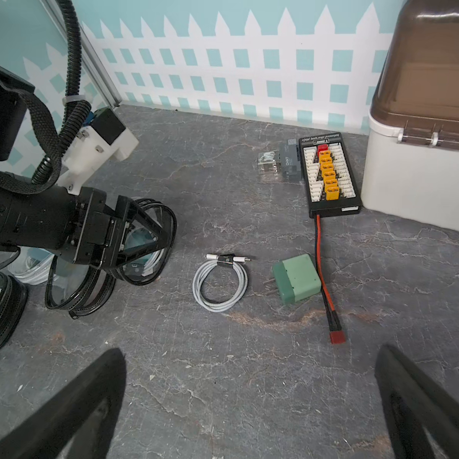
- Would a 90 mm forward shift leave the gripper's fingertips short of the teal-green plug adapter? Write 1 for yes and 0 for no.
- 1
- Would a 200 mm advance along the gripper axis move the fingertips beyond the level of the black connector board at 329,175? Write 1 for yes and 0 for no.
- 0
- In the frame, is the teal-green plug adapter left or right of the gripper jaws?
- Right.
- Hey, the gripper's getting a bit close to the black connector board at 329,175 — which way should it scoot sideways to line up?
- Right.
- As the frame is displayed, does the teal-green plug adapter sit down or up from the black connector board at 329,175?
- Down.
